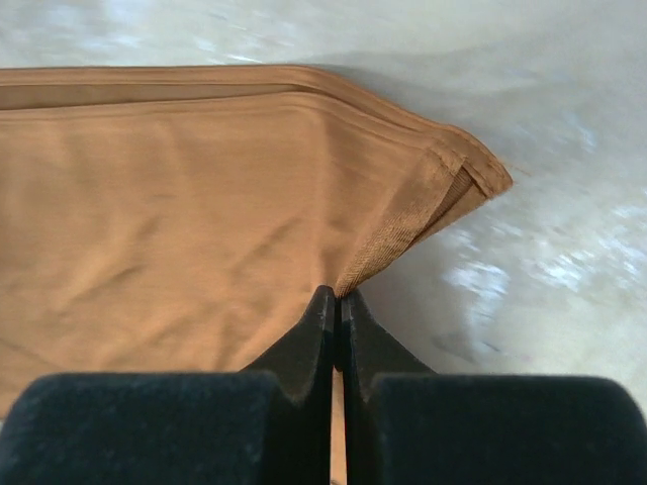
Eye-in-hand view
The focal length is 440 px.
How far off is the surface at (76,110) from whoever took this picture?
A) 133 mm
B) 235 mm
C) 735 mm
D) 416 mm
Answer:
B) 235 mm
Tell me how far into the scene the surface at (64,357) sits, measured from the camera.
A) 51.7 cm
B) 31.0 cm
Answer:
B) 31.0 cm
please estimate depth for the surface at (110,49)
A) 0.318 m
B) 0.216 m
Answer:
B) 0.216 m
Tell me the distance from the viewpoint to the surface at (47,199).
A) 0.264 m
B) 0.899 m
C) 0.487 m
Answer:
A) 0.264 m
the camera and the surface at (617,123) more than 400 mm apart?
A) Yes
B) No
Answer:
B) No
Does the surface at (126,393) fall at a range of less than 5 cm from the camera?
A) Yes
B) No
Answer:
A) Yes
